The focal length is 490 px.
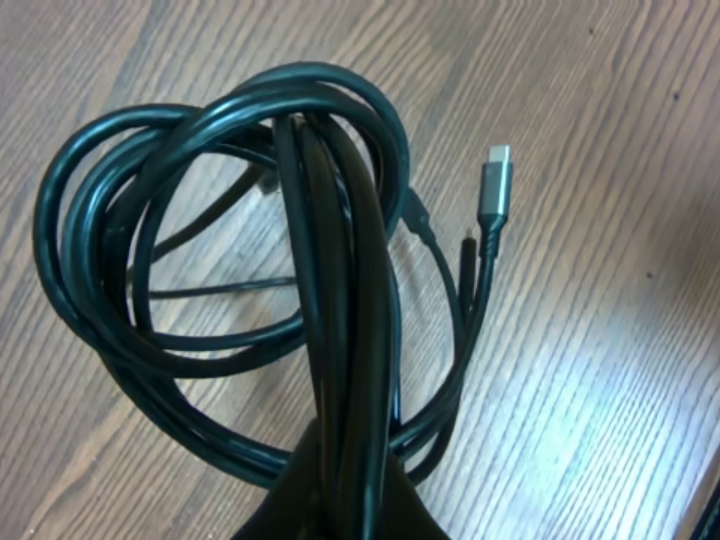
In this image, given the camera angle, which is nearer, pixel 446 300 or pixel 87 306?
pixel 87 306

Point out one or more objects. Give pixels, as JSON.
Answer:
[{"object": "cables", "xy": [245, 270]}]

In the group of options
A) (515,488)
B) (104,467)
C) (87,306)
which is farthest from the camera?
(515,488)

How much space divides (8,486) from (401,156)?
0.32 meters

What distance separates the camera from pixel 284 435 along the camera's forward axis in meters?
0.31

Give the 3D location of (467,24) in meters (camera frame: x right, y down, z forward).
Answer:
(0.074, -0.169, 0.336)

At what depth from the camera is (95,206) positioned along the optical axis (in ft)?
0.34

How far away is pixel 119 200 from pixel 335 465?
0.08 metres

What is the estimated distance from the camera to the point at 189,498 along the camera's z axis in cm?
29.8

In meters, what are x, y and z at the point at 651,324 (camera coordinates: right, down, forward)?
(0.197, 0.037, 0.332)

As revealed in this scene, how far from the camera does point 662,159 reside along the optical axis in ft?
1.12

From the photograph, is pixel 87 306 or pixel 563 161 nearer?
pixel 87 306

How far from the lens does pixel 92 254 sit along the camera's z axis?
0.346 ft

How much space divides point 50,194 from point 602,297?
32.4cm

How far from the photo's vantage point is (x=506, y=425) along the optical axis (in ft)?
1.04

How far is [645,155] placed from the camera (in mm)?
340

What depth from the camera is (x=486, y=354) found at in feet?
1.05

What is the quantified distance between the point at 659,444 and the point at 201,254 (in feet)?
1.07
